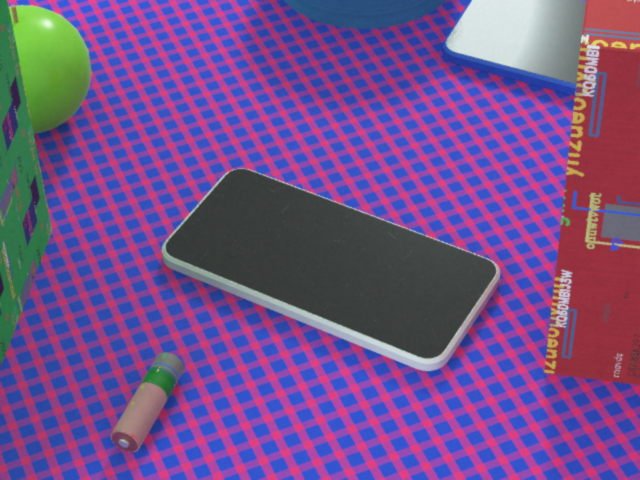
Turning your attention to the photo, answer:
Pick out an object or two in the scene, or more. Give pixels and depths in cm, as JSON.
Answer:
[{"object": "battery", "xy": [147, 402], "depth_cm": 75.2}]

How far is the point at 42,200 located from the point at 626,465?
12.34 inches

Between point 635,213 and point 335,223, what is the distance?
0.625ft

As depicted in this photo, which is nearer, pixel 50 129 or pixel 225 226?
pixel 225 226

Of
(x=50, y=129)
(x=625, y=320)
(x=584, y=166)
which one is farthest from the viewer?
(x=50, y=129)

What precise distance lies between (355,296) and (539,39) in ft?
0.74

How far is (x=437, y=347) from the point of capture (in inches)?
30.66

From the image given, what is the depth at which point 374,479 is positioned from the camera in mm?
736

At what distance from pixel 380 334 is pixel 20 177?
0.613 feet

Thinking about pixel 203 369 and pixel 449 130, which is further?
pixel 449 130

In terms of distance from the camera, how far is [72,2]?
99.0 cm

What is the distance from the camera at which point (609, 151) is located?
674 mm

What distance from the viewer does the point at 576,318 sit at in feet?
2.45

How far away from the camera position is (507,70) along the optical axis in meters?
0.93

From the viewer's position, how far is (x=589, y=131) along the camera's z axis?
0.67 m

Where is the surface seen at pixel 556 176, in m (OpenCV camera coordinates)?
(0.124, -0.033, 0.872)

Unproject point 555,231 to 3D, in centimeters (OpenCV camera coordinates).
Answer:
(12.0, -0.4, 84.3)

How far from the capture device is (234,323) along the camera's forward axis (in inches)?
31.64
